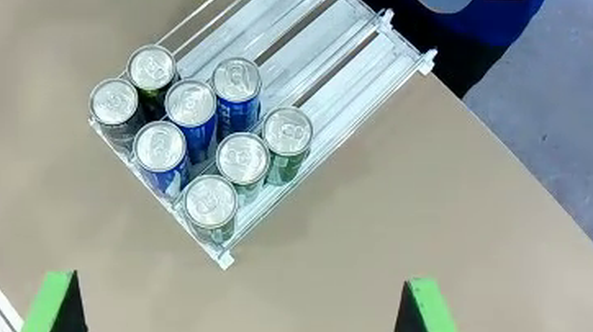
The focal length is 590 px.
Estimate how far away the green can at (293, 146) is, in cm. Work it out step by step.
True size ≈ 4.2 cm
Edges: (267, 146), (310, 146)
Apparent size = 310 − 267 = 43 px
Depth = focal length × true size / apparent size = 590 × 4.2 / 43 = 57.6 cm
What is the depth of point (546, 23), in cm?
180.2
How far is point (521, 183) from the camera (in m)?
0.70
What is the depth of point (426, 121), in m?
0.73
